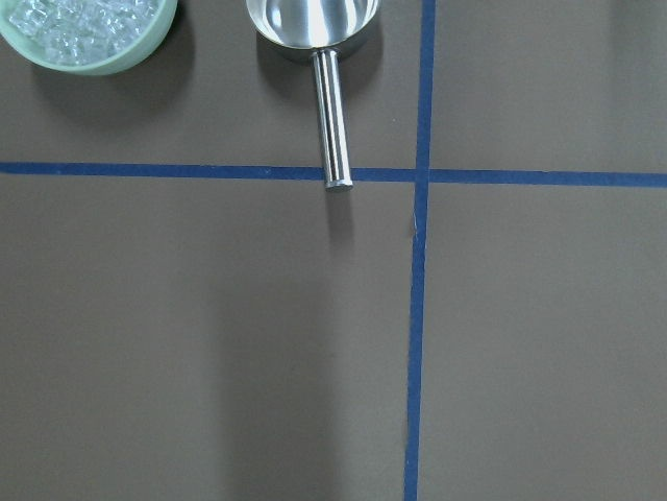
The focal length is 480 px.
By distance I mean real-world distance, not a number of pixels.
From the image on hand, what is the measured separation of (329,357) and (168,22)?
0.889 ft

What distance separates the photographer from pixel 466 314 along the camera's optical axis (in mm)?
358

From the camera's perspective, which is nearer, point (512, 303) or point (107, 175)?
point (512, 303)

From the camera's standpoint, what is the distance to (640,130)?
0.350 metres

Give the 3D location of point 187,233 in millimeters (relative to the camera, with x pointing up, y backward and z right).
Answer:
(12, -376, -115)

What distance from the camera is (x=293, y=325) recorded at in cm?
36.8

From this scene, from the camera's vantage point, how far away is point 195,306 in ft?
1.228

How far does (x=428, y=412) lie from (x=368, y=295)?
98 millimetres

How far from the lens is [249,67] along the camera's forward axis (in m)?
0.373

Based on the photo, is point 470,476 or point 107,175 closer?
point 470,476

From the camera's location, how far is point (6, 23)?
0.338 m

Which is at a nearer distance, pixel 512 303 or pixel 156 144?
pixel 512 303

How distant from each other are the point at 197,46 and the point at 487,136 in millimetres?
234

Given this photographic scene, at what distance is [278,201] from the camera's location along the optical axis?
1.215ft

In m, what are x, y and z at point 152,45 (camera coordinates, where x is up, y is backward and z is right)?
(0.145, -0.343, -0.130)

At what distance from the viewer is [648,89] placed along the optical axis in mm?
349

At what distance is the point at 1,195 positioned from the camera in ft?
1.275

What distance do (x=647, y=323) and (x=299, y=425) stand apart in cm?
26.6

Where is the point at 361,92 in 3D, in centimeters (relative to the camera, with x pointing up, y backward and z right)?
(11.9, -36.6, 2.0)

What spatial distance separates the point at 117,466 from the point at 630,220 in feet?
1.413

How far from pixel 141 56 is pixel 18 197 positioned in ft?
0.516
